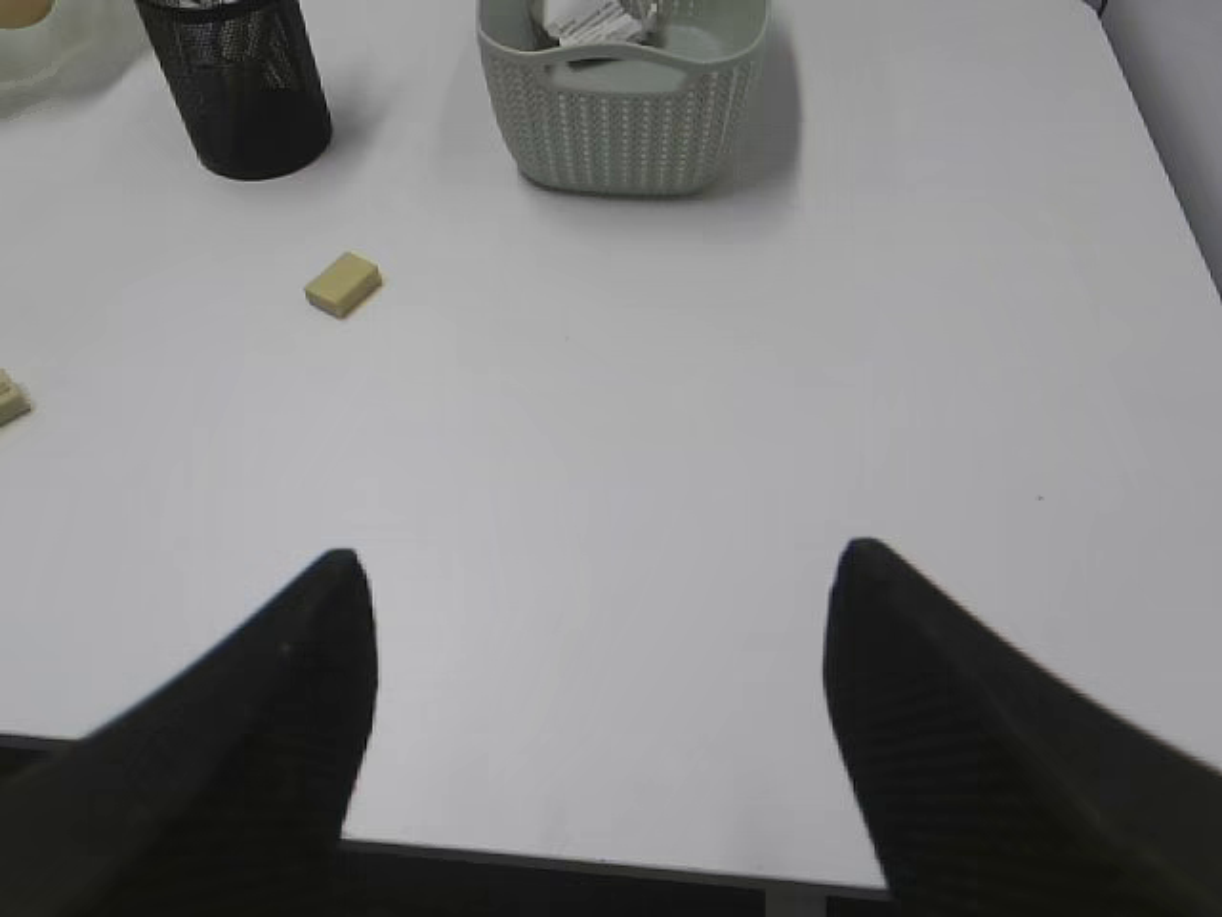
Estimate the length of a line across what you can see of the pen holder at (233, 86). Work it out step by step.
Physical size ~ 7.6 cm
Opposite edges: (173, 98), (313, 59)
Apparent size = sqrt((313 - 173)**2 + (98 - 59)**2) = 145 px
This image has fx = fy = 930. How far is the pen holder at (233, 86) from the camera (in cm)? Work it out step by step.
Distance from the camera = focal length * physical size / apparent size = 930 * 7.6 / 145 = 48.7 cm
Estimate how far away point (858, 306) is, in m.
0.467
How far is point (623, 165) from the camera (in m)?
0.495
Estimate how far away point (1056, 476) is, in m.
0.406
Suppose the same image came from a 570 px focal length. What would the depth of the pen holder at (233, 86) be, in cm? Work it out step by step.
Distance from the camera = focal length * physical size / apparent size = 570 * 7.6 / 145 = 29.9 cm
